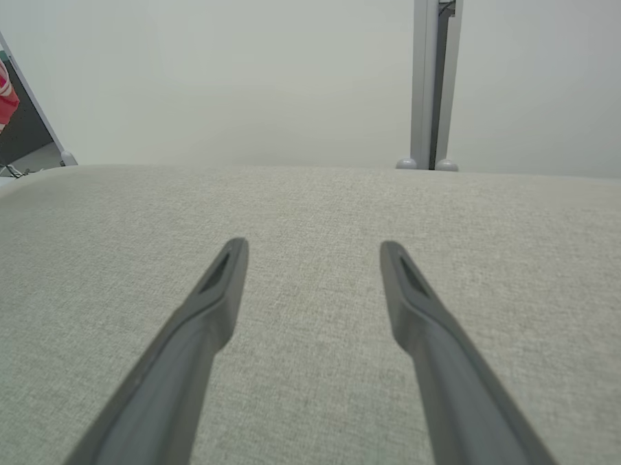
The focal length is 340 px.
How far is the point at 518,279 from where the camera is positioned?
0.19 m

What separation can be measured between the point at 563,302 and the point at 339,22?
52.6cm

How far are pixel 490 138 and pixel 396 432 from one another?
1.799 ft

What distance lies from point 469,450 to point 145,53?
0.84 metres

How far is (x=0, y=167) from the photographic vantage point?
1.64 m

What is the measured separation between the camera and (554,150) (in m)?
0.52

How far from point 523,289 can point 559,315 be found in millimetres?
22

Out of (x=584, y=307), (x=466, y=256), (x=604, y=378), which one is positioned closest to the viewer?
(x=604, y=378)

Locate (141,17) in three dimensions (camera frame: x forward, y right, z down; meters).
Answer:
(0.651, -0.332, -0.424)

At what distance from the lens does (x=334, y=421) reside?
143mm

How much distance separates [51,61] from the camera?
2.613 feet

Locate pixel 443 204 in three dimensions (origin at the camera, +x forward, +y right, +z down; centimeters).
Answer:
(27.2, 10.9, -2.3)

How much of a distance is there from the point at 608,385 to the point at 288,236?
20.0cm

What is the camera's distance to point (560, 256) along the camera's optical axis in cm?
20.3

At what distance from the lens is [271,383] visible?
0.16 m

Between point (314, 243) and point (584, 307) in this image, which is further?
point (314, 243)

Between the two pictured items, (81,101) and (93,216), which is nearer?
(93,216)

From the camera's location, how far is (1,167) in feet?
5.41

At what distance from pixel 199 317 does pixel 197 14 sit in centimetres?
69.8

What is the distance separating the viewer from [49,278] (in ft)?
0.84

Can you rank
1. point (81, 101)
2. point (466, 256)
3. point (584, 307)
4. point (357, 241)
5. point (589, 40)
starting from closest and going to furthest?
point (584, 307) → point (466, 256) → point (357, 241) → point (589, 40) → point (81, 101)

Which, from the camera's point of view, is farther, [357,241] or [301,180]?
[301,180]

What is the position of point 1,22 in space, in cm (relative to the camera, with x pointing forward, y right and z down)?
(78.3, -75.3, -51.1)
